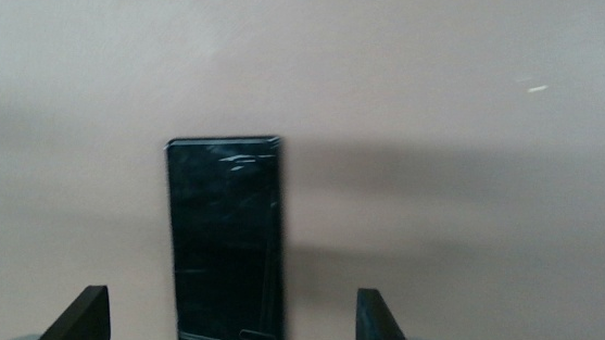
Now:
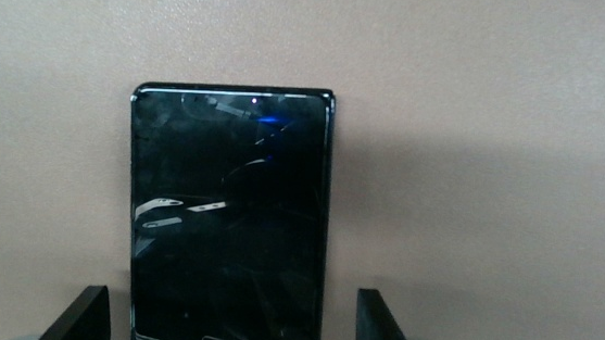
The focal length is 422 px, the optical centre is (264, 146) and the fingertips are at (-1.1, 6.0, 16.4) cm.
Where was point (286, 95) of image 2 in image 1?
[250, 145]
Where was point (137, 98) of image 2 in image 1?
[168, 148]
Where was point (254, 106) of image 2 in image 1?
[233, 150]
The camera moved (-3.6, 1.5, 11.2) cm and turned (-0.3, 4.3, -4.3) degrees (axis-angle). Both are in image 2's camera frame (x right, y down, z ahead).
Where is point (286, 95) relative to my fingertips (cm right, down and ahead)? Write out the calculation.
Same point in image 1: (250, 145)
Lens distortion: small
Without the rotation = (250, 145) rotated by (0.3, -4.3, 4.3) degrees = (218, 141)
Parallax in x = 218 - 286 = -68 px
Pixels from centre = 218 - 264 = -46 px
Depth = (focal length · move right - pixels from centre · move ahead) / parallax = (422 · (-3.6) - (-46) · 11.2) / (-68) = (-1519.2 - (-515.2)) / (-68) = -1004 / (-68) = 14.8 cm
Right of the camera = (x - centre x) · depth / focal length = (286 - 264) · 14.8 / 422 = 0.8 cm
Down from the camera = (y - centre y) · depth / focal length = (95 - 146) · 14.8 / 422 = -1.8 cm
From the fingertips = (right, down, depth) - fingertips = (0.8, -1.8, 14.8) - (-1.1, 6.0, 16.4) = (1.9, -7.8, -1.6) cm
Would the fingertips close on that exact spot? no
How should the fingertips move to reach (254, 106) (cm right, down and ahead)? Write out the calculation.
Same point in image 1: (233, 150)
Lens distortion: small
Without the rotation = (233, 150) rotated by (0.3, -4.3, 4.3) degrees = (201, 144)
Parallax in x = 201 - 254 = -53 px
Pixels from centre = 201 - 264 = -63 px
Depth = (focal length · move right - pixels from centre · move ahead) / parallax = (422 · (-3.6) - (-63) · 11.2) / (-53) = (-1519.2 - (-705.6)) / (-53) = -813.6 / (-53) = 15.4 cm
Right of the camera = (x - centre x) · depth / focal length = (254 - 264) · 15.4 / 422 = -0.4 cm
Down from the camera = (y - centre y) · depth / focal length = (106 - 146) · 15.4 / 422 = -1.5 cm
From the fingertips = (right, down, depth) - fingertips = (-0.4, -1.5, 15.4) - (-1.1, 6.0, 16.4) = (0.7, -7.5, -1.0) cm
Would the fingertips close on that exact spot? no
